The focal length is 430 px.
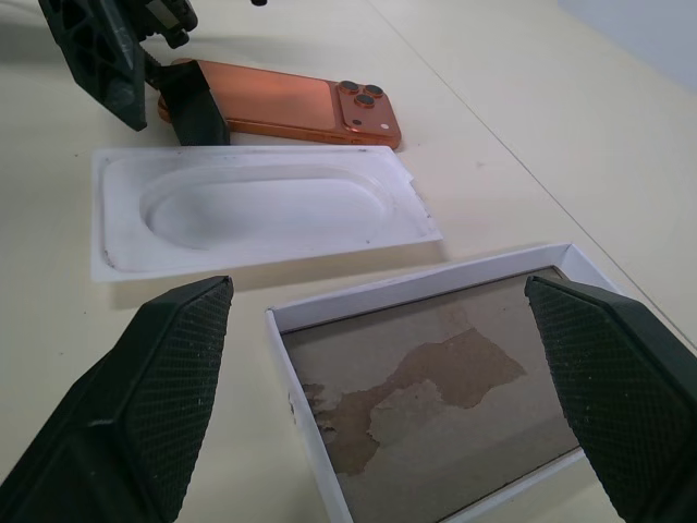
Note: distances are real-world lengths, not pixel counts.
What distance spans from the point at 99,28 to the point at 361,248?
0.490ft

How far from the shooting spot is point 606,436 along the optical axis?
7.2 centimetres

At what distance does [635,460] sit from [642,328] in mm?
20

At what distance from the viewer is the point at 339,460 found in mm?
159

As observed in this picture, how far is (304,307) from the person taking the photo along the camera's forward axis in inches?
7.32

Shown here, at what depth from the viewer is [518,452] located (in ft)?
0.576

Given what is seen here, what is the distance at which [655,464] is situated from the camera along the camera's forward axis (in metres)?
0.061

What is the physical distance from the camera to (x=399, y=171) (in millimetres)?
284

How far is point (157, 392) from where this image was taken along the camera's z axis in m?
0.063

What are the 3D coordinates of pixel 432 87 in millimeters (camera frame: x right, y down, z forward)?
(85, -165, 407)

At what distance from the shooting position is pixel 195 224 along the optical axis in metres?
0.221

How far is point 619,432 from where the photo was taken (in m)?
0.069

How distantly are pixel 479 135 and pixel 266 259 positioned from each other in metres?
0.240

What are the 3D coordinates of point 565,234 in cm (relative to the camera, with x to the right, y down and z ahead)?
(15.4, -1.8, 29.6)

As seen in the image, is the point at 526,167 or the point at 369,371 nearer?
the point at 369,371

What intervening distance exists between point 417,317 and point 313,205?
9.2 centimetres

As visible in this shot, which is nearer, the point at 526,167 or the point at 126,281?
the point at 126,281

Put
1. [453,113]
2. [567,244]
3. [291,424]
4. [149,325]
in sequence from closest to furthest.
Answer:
[149,325] < [291,424] < [567,244] < [453,113]

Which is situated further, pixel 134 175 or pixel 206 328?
pixel 134 175

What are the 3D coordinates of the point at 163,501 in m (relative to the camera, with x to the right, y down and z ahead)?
(-0.027, 0.036, 0.063)

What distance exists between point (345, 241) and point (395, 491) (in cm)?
12.8

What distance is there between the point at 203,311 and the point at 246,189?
17.9 centimetres

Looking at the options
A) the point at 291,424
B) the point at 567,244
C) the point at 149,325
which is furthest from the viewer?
the point at 567,244
